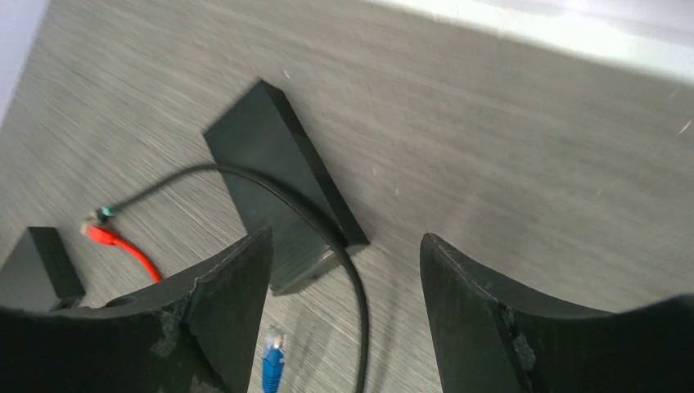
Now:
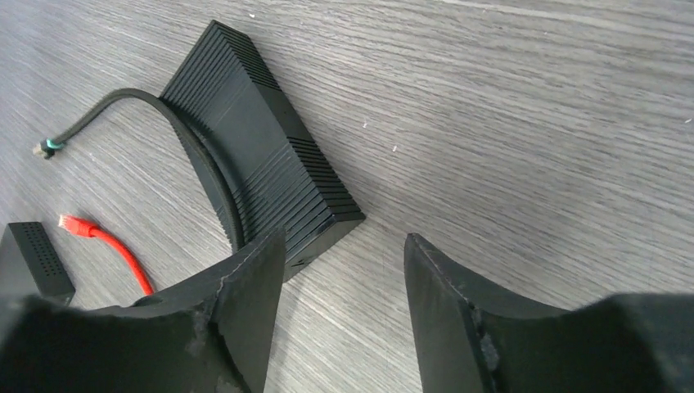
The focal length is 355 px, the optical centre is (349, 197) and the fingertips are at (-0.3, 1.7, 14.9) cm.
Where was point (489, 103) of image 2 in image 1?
[470, 165]
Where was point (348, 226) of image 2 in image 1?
[354, 249]
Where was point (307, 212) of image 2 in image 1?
[323, 235]
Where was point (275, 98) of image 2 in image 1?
[303, 143]
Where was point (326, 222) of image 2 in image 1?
[337, 244]
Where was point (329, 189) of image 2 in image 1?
[342, 218]
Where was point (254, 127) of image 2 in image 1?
[287, 165]
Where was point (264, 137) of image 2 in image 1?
[295, 173]
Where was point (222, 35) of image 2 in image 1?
[264, 90]
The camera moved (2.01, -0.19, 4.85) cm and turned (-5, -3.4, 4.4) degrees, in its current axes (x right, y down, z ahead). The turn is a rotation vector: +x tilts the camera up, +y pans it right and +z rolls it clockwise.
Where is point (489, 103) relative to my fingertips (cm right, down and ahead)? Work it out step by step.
Same point in image 1: (470, 165)
Lens distortion: small
Without the rotation = (470, 165) rotated by (5, 3.4, -4.4) degrees = (492, 122)
Parallax in y = 122 - 103 = 19 px
Pixels from centre = 122 - 197 = -75 px
Depth = (focal length * move down - pixels from centre * move ahead) / parallax = (355 * (-0.19) - (-75) * 4.85) / 19 = (-67.45 - (-363.75)) / 19 = 296.3 / 19 = 15.6 cm
Right of the camera = (x - centre x) * depth / focal length = (489 - 349) * 15.6 / 355 = 6.2 cm
Down from the camera = (y - centre y) * depth / focal length = (103 - 197) * 15.6 / 355 = -4.1 cm
Offset = (right, down, depth) - fingertips = (6.2, -4.1, 15.6) - (-0.3, 1.7, 14.9) = (6.5, -5.8, 0.7) cm
Would closing now pinch that exact spot? no
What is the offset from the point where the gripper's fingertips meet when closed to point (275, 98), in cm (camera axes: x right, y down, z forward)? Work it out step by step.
Same point in image 1: (303, 143)
Lens distortion: small
Without the rotation = (303, 143) rotated by (5, 3.4, -4.4) degrees = (318, 114)
Parallax in x = 318 - 275 = 43 px
Pixels from centre = 318 - 349 = -31 px
Depth = (focal length * move right - pixels from centre * move ahead) / parallax = (355 * 2.01 - (-31) * 4.85) / 43 = (713.55 - (-150.35)) / 43 = 863.9 / 43 = 20.1 cm
Right of the camera = (x - centre x) * depth / focal length = (275 - 349) * 20.1 / 355 = -4.2 cm
Down from the camera = (y - centre y) * depth / focal length = (98 - 197) * 20.1 / 355 = -5.6 cm
Offset = (right, down, depth) - fingertips = (-4.2, -5.6, 20.1) - (-0.3, 1.7, 14.9) = (-3.9, -7.3, 5.2) cm
Would closing now pinch that exact spot? no
